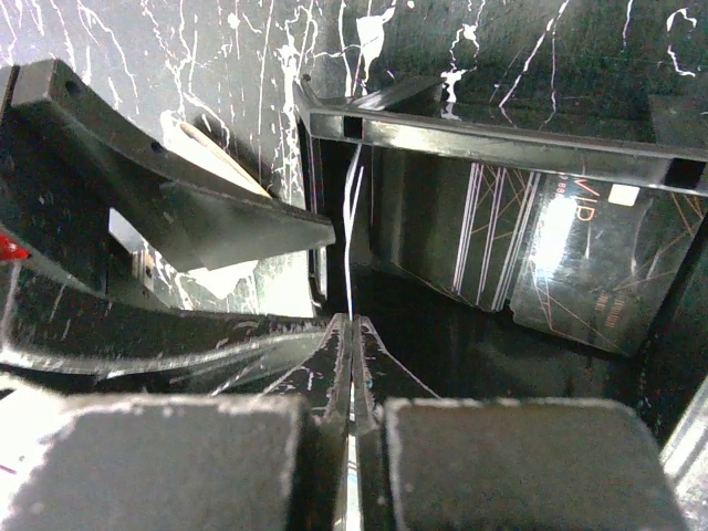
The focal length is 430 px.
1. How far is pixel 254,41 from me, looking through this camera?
In camera coordinates, pixel 254,41 has a depth of 8.8 inches.
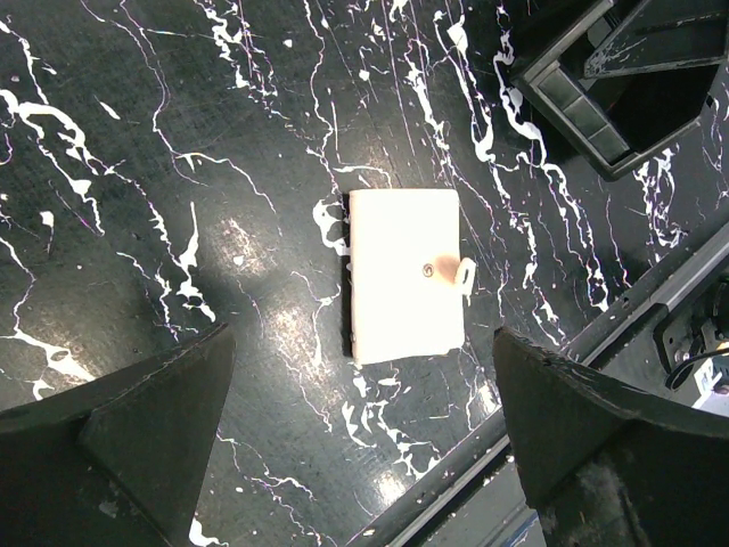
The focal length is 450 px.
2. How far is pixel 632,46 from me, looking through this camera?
In camera coordinates, pixel 632,46 has a depth of 10.8 inches.
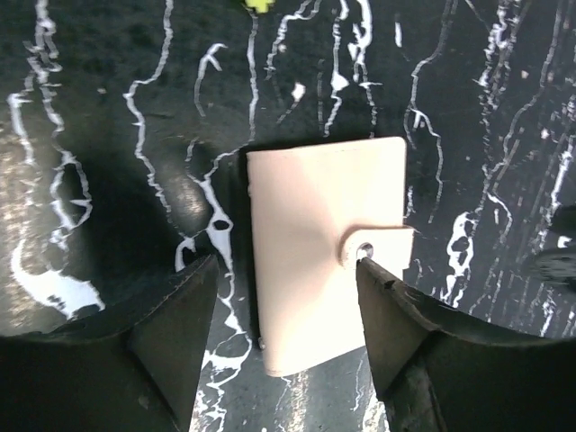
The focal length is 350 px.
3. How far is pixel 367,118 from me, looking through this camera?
In camera coordinates, pixel 367,118 has a depth of 6.7 inches.
